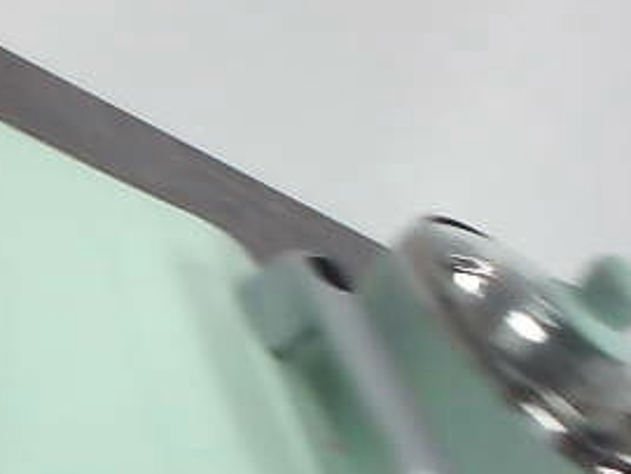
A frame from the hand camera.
(1) How do the spot at (622, 215) and the spot at (328, 239) compare, which is closer to the camera?
(1) the spot at (622, 215) (2) the spot at (328, 239)
Solution: (2) the spot at (328, 239)
(2) How do the spot at (438, 211) and the spot at (354, 395) compare, which is closer to the camera?
(1) the spot at (438, 211) (2) the spot at (354, 395)
Solution: (2) the spot at (354, 395)
(3) How do the spot at (564, 3) and the spot at (125, 206) compare, which is closer to the camera?
(1) the spot at (564, 3) (2) the spot at (125, 206)
Solution: (2) the spot at (125, 206)
(4) How far from the spot at (398, 47) is the spot at (438, 211)?
(1) 26 cm (2) 17 cm (3) 8 cm (4) 12 cm
Solution: (2) 17 cm
(5) How far does the camera sit from the spot at (398, 47)?
(1) 42 cm (2) 21 cm (3) 84 cm
Solution: (3) 84 cm
(6) Give the 3D distance separating the spot at (564, 3) and the spot at (622, 215).
(1) 12 cm (2) 51 cm (3) 25 cm
Solution: (3) 25 cm
